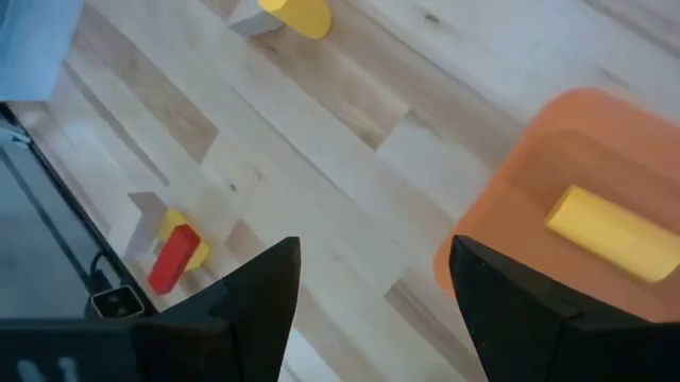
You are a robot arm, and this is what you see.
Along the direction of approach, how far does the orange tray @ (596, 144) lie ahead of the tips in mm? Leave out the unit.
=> 117
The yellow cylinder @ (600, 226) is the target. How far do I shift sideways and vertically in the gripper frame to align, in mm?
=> right by 138, then down by 32
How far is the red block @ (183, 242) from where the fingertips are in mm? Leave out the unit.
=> 270
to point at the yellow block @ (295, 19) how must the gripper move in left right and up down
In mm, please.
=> left by 47, then up by 87
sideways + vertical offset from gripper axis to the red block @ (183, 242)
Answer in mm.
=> left by 162, then down by 102
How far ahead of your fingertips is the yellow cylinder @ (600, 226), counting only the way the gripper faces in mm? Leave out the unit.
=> 83
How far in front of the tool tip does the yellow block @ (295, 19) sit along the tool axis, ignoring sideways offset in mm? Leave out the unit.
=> 191
